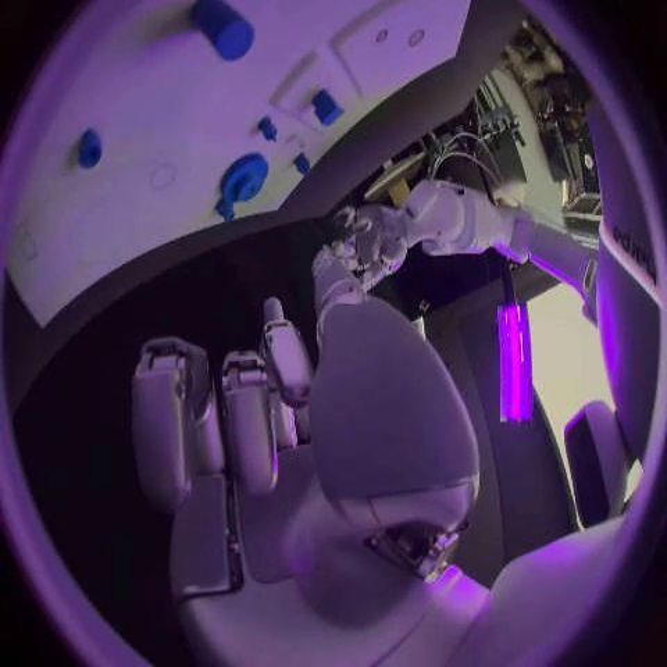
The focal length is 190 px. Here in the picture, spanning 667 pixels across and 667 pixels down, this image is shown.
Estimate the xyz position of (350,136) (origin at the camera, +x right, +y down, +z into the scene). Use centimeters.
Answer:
(3.8, -26.9, 25.0)

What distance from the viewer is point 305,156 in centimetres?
22.3

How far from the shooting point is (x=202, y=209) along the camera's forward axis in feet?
0.569

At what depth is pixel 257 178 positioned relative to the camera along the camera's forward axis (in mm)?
181

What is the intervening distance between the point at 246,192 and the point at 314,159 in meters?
0.142

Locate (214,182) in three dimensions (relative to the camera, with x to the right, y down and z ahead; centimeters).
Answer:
(-12.3, -13.0, 15.4)

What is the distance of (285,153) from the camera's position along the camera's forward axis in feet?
0.647

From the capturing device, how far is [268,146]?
0.543ft

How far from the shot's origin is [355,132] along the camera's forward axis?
0.243 m

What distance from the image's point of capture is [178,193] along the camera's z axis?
0.124m

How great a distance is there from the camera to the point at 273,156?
0.611ft

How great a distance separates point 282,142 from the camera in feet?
0.571

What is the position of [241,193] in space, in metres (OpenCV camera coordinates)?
(-0.101, -0.129, 0.178)
